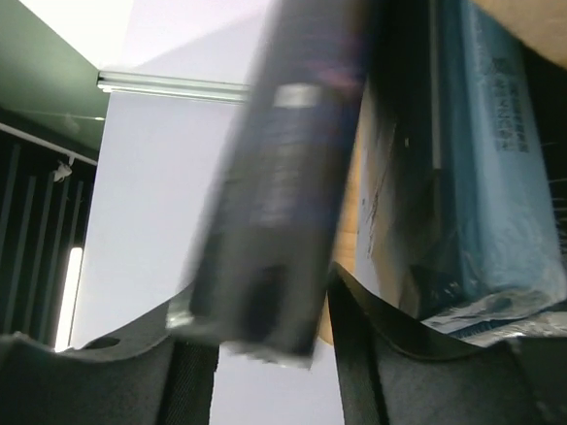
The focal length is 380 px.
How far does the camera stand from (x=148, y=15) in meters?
0.53

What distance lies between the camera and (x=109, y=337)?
7.7 cm

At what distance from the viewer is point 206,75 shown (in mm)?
692

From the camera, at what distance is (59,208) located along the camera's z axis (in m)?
2.34

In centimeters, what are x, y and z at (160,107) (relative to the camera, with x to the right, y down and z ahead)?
(-24.3, -20.8, 74.6)

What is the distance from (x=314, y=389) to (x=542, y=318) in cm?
70.8

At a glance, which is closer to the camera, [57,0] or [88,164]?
[57,0]

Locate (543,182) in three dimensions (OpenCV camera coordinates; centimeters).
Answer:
(4.4, -0.5, 6.5)

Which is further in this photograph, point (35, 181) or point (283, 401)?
point (35, 181)

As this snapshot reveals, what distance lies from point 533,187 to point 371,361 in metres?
0.04

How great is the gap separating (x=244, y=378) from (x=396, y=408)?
2.345ft

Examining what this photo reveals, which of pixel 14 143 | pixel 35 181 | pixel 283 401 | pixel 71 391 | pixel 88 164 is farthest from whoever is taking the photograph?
pixel 88 164

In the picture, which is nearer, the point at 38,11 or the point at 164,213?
the point at 38,11

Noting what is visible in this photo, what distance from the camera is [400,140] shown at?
0.10 m

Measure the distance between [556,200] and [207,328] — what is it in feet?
0.23

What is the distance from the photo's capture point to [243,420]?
708 mm

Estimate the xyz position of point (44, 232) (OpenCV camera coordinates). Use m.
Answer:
(-1.402, 0.117, 2.188)

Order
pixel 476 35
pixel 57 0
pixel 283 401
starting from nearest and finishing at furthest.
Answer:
1. pixel 476 35
2. pixel 57 0
3. pixel 283 401

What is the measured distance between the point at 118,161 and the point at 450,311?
2.521 ft

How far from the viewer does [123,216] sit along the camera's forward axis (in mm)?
737

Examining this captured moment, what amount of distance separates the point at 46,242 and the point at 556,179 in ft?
8.53

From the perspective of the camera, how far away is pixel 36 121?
187.2cm

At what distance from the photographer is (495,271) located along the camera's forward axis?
2.36 inches
